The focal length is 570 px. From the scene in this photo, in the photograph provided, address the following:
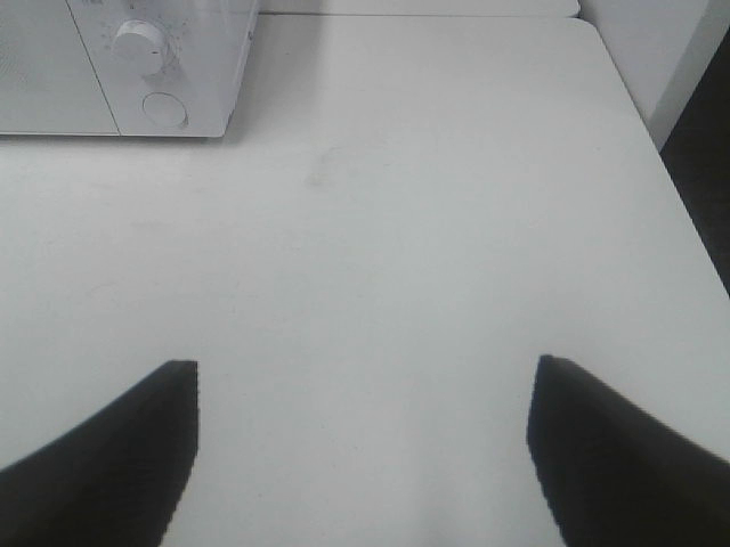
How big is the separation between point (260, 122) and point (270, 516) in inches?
14.20

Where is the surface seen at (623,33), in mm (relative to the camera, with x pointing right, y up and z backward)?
(276, 232, -614)

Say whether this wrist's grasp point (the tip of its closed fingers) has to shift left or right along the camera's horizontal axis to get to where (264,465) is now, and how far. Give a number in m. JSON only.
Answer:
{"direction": "left", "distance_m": 0.060}

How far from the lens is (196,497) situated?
330 mm

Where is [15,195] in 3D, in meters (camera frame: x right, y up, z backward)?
(-0.294, 0.047, -0.484)

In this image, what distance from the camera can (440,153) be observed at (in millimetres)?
527

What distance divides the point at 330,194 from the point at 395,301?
4.90 inches

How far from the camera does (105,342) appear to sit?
0.394 metres

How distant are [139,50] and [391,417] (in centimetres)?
32.2

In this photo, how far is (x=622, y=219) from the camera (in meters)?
0.476

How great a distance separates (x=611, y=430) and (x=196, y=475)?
0.303 metres

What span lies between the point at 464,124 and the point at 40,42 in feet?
1.204

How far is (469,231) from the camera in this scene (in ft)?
1.519

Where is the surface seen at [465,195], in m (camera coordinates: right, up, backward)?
(0.087, 0.048, -0.492)

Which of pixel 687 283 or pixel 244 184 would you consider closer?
pixel 687 283

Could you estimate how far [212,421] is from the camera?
14.13 inches

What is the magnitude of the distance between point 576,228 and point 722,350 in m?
0.134

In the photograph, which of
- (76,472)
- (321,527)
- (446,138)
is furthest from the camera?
(446,138)

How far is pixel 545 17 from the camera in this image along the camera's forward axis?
0.688m

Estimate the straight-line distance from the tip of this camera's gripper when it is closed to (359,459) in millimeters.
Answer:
241

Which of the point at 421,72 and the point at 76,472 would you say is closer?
the point at 76,472

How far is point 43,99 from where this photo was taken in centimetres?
48.5

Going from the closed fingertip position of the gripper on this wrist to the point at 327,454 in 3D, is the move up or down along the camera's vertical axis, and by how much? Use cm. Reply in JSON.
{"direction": "down", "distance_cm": 9.2}

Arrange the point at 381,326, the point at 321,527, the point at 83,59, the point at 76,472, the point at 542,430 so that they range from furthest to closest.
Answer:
the point at 83,59 > the point at 381,326 > the point at 321,527 > the point at 542,430 > the point at 76,472

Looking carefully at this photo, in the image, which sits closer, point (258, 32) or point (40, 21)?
point (40, 21)

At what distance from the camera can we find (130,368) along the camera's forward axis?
381 millimetres

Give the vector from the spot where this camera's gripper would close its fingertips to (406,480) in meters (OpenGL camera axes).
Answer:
(0.024, -0.103, -0.215)
